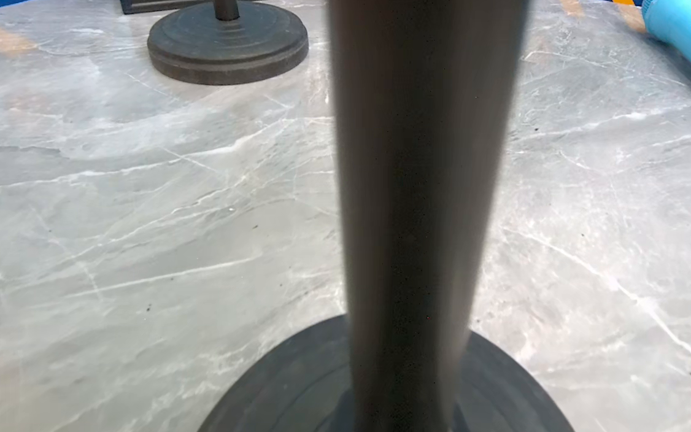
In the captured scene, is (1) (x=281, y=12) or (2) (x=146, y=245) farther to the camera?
(1) (x=281, y=12)

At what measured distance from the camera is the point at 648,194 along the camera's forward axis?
0.20 meters

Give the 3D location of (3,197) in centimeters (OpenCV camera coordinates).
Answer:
(-15.2, -0.9, 21.0)

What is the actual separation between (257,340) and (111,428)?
0.04 metres

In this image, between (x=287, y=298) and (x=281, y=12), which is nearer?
(x=287, y=298)

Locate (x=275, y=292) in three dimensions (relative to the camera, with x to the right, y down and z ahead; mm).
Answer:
(-26, 27, 169)

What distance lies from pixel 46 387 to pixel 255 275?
0.07 metres

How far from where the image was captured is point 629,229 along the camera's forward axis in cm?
18.4

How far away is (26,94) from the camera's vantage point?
0.905 ft

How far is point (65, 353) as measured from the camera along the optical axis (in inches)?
6.15

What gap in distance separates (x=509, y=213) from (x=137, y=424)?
16.3cm

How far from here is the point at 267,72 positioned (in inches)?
11.33

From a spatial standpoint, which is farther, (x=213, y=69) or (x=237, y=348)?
(x=213, y=69)

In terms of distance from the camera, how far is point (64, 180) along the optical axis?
21.8 cm

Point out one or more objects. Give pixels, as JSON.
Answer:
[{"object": "black pole", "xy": [422, 133]}]

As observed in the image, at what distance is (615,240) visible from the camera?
18.0 centimetres

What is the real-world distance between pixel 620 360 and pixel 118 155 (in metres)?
0.25

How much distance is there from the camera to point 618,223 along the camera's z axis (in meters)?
0.19
